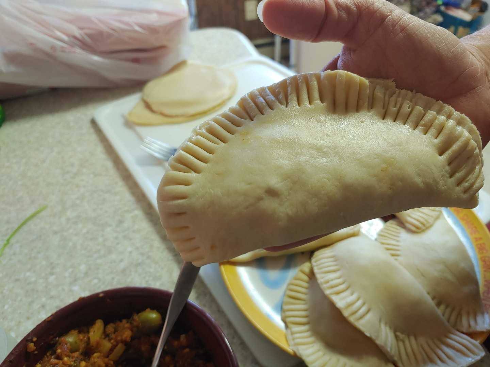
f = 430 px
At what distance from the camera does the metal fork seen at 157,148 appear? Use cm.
50.9
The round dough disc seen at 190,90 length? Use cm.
12.7
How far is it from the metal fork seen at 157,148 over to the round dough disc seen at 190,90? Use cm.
11.5
